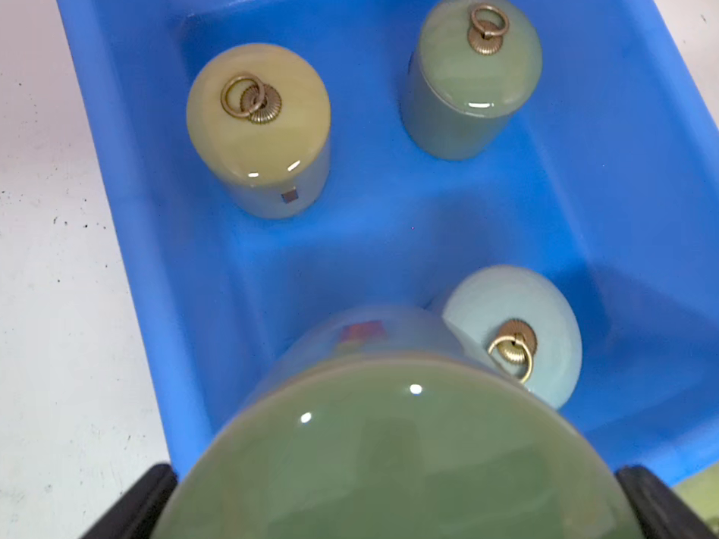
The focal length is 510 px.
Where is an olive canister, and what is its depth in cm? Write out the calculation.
Location: (478, 49)
Edges: (411, 57), (529, 96)
Size in the image = √((529 - 411)² + (96 - 57)²) = 124 px
True size ≈ 7.5 cm
Distance from the camera = focal length × true size / size in the image = 510 × 7.5 / 124 = 30.8 cm
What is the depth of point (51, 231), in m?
0.342
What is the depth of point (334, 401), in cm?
7.2
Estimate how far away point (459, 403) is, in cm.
7.3
